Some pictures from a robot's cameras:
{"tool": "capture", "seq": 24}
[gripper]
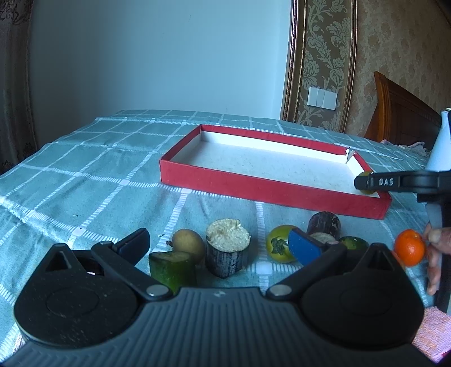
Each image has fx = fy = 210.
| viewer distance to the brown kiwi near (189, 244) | 6.0 inches |
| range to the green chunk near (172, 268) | 4.7 inches |
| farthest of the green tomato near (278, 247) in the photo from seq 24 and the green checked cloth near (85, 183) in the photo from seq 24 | the green checked cloth |
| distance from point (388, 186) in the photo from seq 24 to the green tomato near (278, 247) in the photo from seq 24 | 5.4 inches |
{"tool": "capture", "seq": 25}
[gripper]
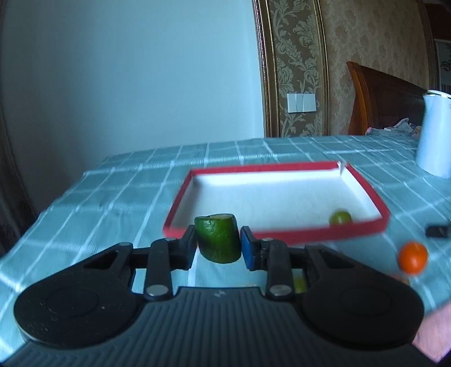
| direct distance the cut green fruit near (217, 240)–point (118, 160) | 24.1 inches |
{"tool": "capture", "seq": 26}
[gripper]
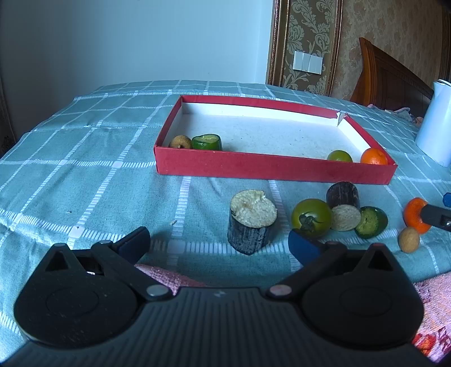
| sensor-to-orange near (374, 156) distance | 8.8 inches |
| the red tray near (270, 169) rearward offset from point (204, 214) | 1.2 inches |
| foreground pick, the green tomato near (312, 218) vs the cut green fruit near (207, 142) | the green tomato |
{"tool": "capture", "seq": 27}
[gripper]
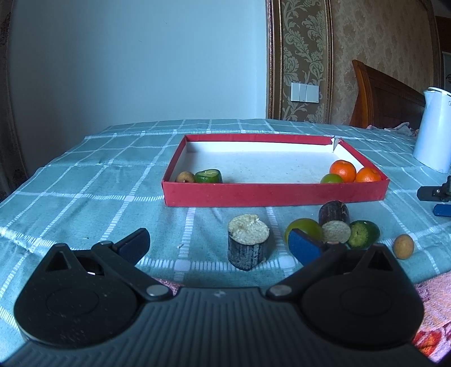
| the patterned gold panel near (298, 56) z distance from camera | 31.6 inches |
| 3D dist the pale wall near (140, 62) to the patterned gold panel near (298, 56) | 27.5 inches |
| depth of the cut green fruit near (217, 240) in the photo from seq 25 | 5.0 inches |
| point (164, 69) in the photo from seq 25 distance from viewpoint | 29.6 inches |
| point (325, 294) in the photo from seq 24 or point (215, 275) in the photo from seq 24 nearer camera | point (325, 294) in the photo from seq 24 |
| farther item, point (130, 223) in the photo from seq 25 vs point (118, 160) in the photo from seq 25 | point (118, 160) in the photo from seq 25 |
